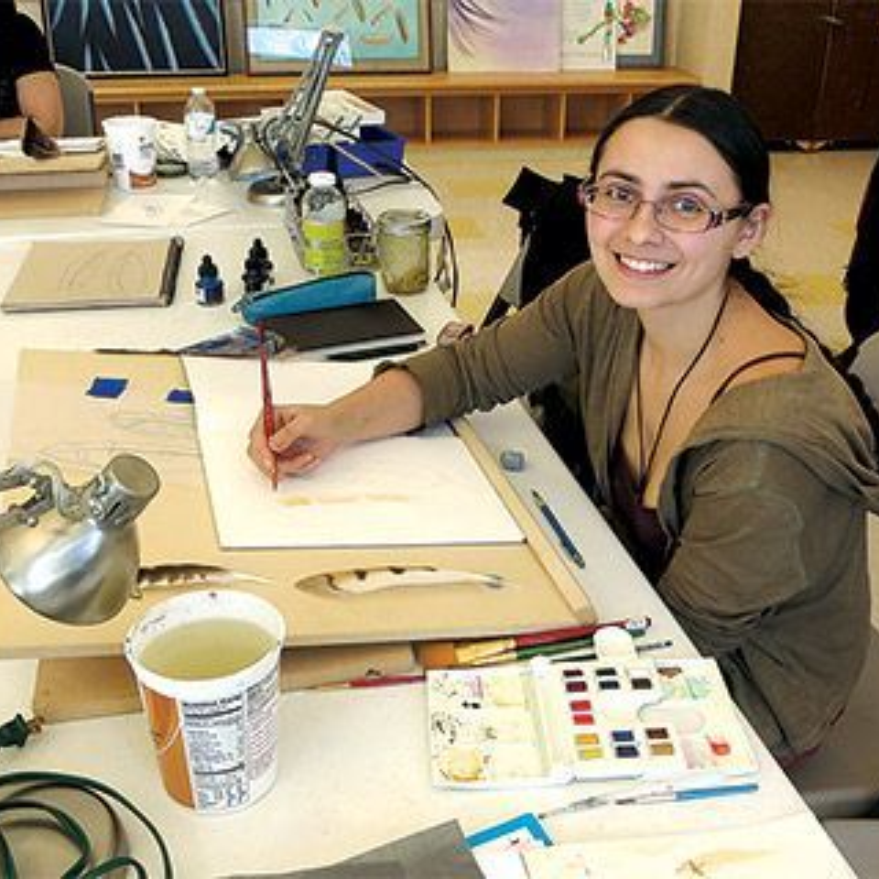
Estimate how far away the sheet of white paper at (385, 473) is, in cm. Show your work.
Endpoints: (184, 359), (522, 539)
Actual size ≈ 37.8 cm
Size in pixels = √((522 - 184)² + (539 - 359)²) = 383 px
Focal length ≈ 1120 px
Depth = focal length × actual size / size in pixels = 1120 × 37.8 / 383 = 110.5 cm
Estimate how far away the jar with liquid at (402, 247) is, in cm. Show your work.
Endpoints: (403, 209), (402, 296)
Actual size ≈ 13.1 cm
Size in pixels = √((403 - 402)² + (296 - 209)²) = 87 px
Depth = focal length × actual size / size in pixels = 1120 × 13.1 / 87 = 168.6 cm
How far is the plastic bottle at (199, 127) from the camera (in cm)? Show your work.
Endpoints: (196, 86), (204, 178)
Actual size ≈ 19.4 cm
Size in pixels = √((204 - 196)² + (178 - 86)²) = 92 px
Depth = focal length × actual size / size in pixels = 1120 × 19.4 / 92 = 236.2 cm
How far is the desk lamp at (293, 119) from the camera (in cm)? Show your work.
Endpoints: (323, 29), (276, 201)
Actual size ≈ 32.1 cm
Size in pixels = √((323 - 276)² + (201 - 29)²) = 178 px
Depth = focal length × actual size / size in pixels = 1120 × 32.1 / 178 = 202.0 cm
